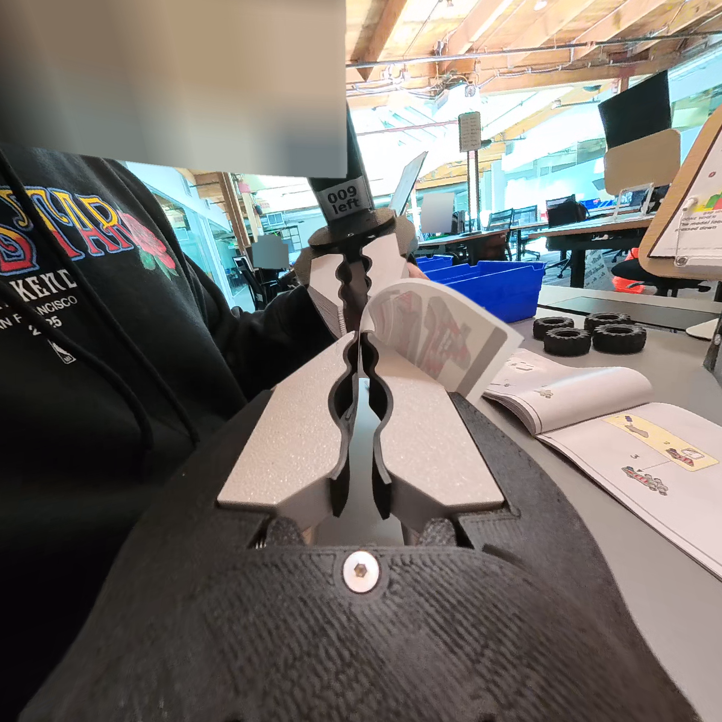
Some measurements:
Prompt: How far away from the viewer does the spot at (700, 635) sit in cm? Number only.
Response: 13.8

Prompt: How far away from the viewer does the spot at (605, 11) sit in cm? Number only.
Response: 442.0

Prompt: How far away from the viewer does the spot at (587, 382) sit in cm? Number only.
Response: 29.8

